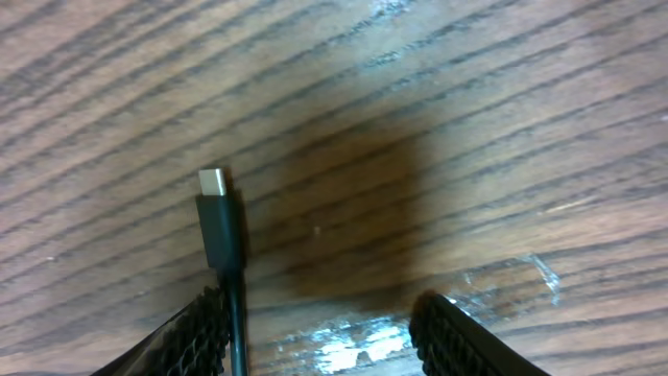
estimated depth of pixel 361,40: 9 cm
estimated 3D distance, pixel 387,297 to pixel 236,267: 4 cm
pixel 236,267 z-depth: 9 cm
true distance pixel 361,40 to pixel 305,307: 8 cm
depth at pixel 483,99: 9 cm
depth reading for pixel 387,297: 10 cm
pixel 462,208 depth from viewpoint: 9 cm
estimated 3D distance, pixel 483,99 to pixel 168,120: 8 cm
